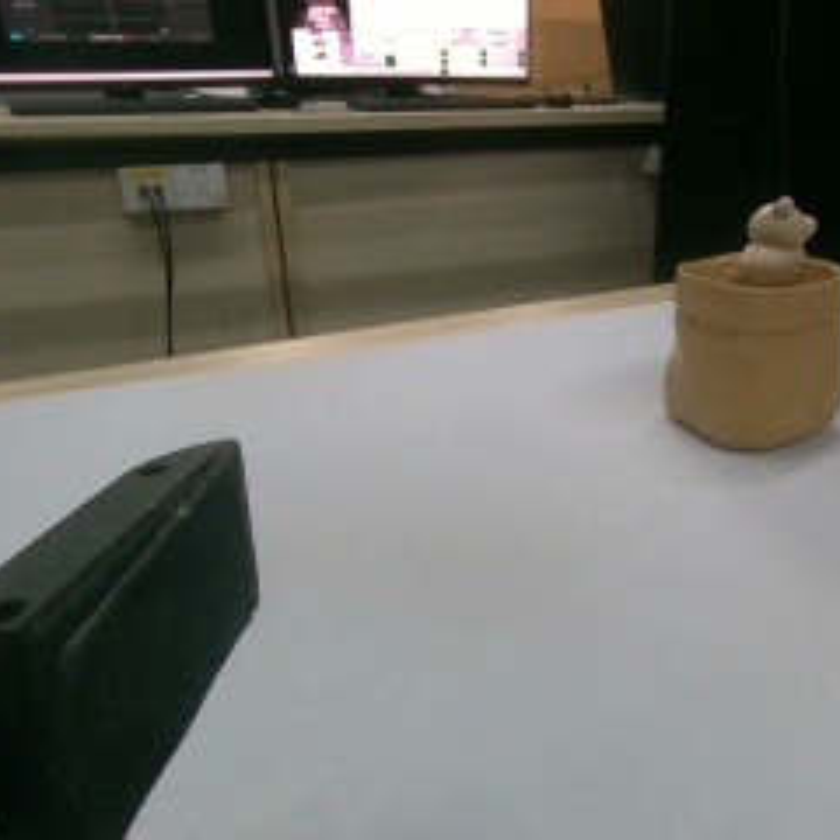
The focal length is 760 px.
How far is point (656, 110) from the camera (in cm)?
158.1
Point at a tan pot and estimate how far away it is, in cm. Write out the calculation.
Location: (754, 383)
Edge pixels: (751, 450), (757, 289)
Size in pixels = √((757 - 751)² + (450 - 289)²) = 161 px
Real size ≈ 7.4 cm
Distance from the camera = focal length × real size / size in pixels = 760 × 7.4 / 161 = 34.9 cm
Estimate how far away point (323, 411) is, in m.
0.383
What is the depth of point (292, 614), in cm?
24.5
